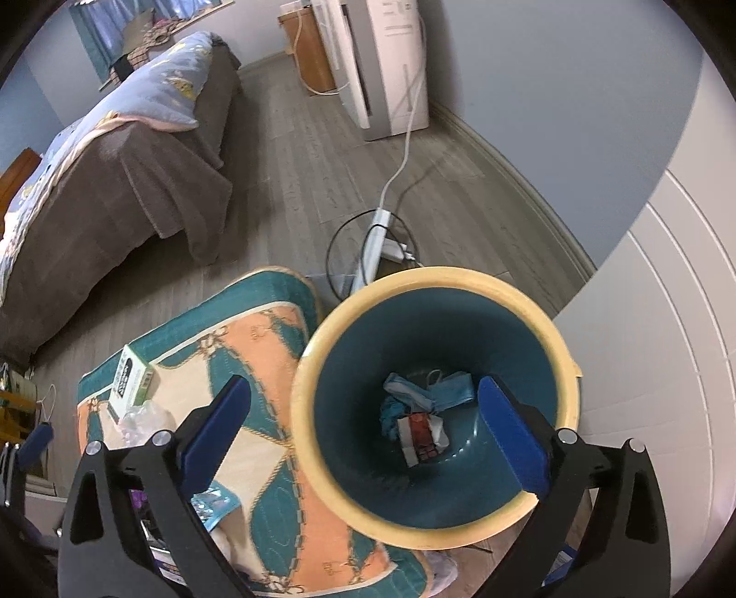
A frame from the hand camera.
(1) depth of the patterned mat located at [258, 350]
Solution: roughly 29.6 cm
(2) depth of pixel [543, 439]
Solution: roughly 6.3 cm
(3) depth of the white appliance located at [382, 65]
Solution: roughly 60.0 cm
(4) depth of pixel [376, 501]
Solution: roughly 21.7 cm
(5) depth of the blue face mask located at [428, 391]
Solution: roughly 43.9 cm
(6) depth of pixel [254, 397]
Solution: roughly 26.9 cm
